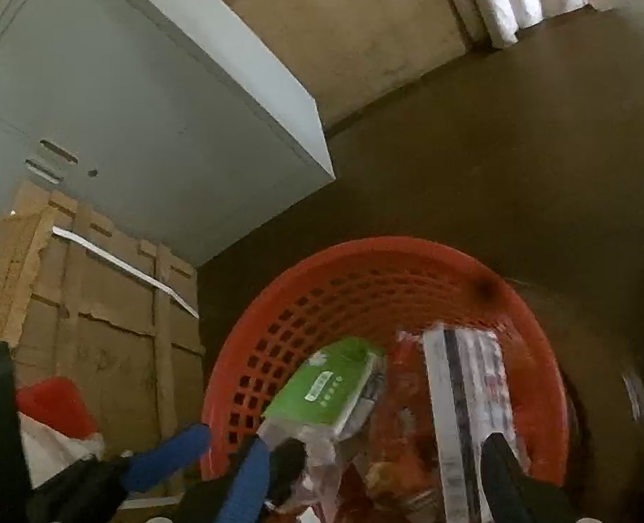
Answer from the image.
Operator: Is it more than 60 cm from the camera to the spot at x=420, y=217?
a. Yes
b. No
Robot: a.
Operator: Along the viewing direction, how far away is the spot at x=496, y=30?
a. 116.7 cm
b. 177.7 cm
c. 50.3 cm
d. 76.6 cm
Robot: a.
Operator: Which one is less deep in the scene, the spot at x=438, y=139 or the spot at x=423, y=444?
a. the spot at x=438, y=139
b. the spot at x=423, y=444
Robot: b.
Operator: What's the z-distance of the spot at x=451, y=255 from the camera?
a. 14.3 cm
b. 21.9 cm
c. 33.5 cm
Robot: b.
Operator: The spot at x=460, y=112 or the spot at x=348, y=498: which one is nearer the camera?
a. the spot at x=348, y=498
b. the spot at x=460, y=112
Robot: a.
